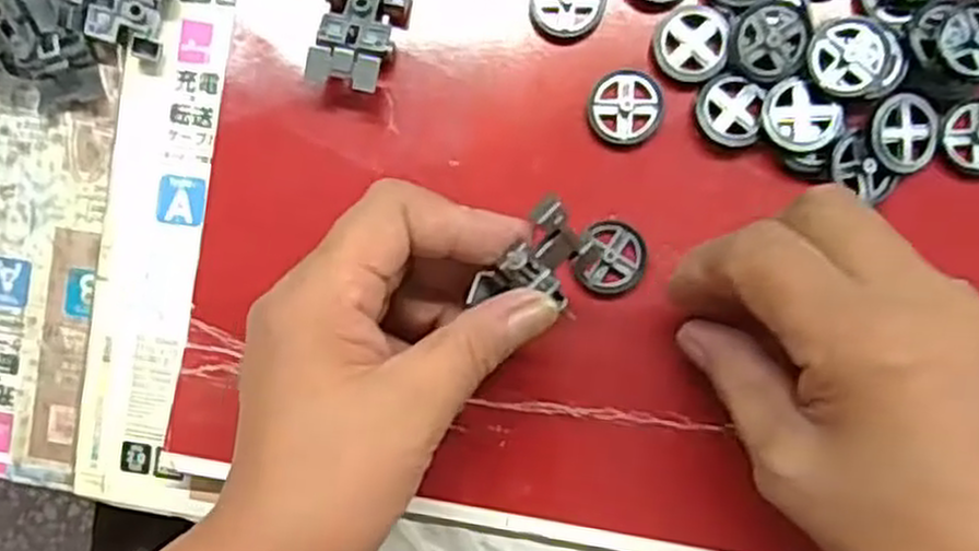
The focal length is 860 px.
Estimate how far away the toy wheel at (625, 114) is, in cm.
31.9
